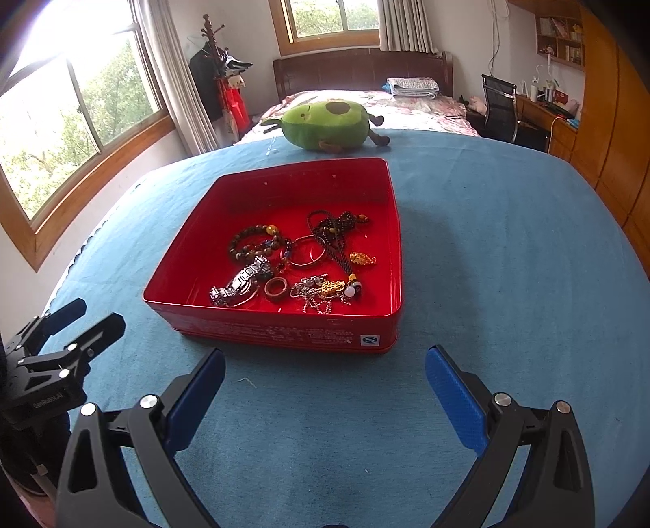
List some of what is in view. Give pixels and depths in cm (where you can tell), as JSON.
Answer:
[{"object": "dark cord necklace", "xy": [333, 227]}, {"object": "green avocado plush toy", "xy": [326, 126], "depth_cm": 41.3}, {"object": "beaded bracelet", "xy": [253, 240]}, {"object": "red tin tray", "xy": [280, 329], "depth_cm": 19.1}, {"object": "brown ring", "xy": [276, 288]}, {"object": "bangle", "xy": [307, 252]}]

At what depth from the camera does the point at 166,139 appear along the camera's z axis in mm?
1405

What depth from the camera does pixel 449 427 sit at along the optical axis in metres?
0.158

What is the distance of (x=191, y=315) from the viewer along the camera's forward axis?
20.3 centimetres

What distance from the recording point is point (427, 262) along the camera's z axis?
262mm

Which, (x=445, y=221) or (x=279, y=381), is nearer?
(x=279, y=381)

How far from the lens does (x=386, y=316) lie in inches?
6.28

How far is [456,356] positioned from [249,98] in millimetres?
2966

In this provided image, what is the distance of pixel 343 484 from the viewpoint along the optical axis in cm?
14.5

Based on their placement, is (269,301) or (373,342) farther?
(269,301)

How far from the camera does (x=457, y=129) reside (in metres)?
1.298

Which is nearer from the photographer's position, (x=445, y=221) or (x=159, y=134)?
(x=445, y=221)

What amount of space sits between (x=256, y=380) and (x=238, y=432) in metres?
0.053

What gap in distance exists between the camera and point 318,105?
0.416m

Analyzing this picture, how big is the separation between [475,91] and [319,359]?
2.946 meters

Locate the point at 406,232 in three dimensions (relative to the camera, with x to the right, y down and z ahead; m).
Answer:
(0.100, -0.056, 0.294)

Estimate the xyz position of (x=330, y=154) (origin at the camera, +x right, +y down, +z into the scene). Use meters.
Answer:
(0.011, -0.246, 0.455)

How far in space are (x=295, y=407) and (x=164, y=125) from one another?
2.097 meters
